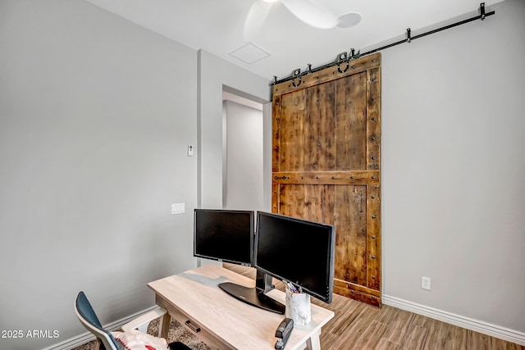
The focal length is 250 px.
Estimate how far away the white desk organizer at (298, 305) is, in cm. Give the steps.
Edge pixels: (298, 292), (298, 326)
True size: about 16.0 cm
Size in pixels = 326 - 292 = 34 px
Distance from the camera = focal length * true size / size in pixels = 250 * 16.0 / 34 = 117.6 cm
